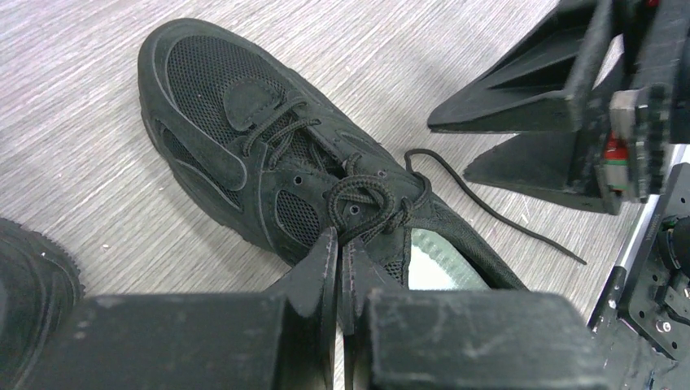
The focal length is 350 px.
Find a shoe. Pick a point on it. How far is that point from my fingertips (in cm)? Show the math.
Where the fingertips would meet: at (337, 239), depth ≈ 14.9 cm
Shoe: at (283, 171), depth ≈ 16.6 cm
Ahead = object depth − fingertip depth = 16.6 − 14.9 = 1.7 cm
Right of the fingertips ≈ -2.6 cm
Down from the fingertips ≈ -3.0 cm
Distance = √(ahead² + right² + down²) = √(1.7² + (-2.6)² + (-3.0)²) = 4.3 cm
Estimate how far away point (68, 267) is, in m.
0.18
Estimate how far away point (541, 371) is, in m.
0.03
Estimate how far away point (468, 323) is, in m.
0.03
